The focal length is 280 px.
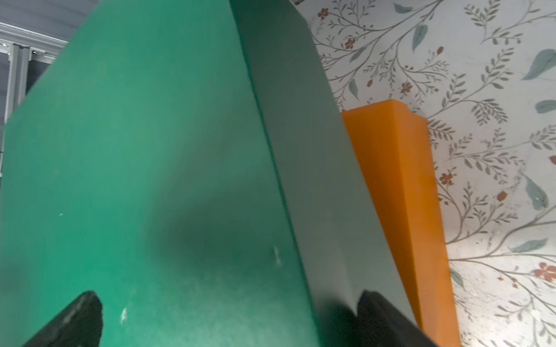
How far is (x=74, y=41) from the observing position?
0.161m

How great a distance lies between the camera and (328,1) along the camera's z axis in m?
0.461

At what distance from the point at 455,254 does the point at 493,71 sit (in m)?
0.189

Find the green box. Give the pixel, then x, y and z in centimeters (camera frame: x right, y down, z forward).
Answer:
[146,161], at (-5.7, -0.5, 11.5)

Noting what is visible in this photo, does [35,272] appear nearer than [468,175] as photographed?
Yes

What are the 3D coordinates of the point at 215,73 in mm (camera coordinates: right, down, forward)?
(-24, -35, 102)

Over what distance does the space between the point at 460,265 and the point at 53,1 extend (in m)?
0.748

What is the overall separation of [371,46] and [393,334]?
15.92 inches

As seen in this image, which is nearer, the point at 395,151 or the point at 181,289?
the point at 181,289

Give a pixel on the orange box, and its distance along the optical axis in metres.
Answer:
(396, 170), 0.280 metres

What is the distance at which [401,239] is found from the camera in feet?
0.910

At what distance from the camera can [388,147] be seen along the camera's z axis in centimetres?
28.4

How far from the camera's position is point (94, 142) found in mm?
138

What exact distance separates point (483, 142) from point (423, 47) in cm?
12.7

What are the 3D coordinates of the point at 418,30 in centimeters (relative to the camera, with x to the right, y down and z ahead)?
(17.5, -17.2, 38.1)

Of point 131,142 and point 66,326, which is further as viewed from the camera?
point 131,142

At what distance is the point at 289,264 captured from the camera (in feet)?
0.271

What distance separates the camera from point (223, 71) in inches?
3.94

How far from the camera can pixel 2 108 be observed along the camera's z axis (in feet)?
1.669
